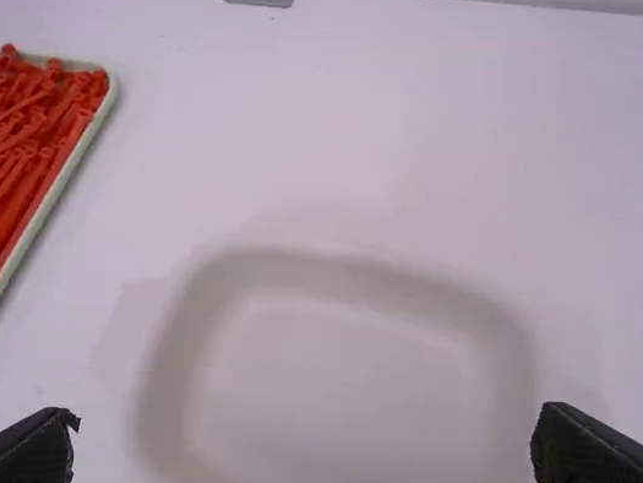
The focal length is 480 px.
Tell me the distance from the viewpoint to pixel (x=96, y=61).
Approximately 39.8 cm
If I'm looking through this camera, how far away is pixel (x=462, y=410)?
Approximately 24.6 cm
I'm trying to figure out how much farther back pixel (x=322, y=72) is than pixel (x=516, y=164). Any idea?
Approximately 5.2 cm
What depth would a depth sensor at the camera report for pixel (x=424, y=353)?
Approximately 26.2 cm
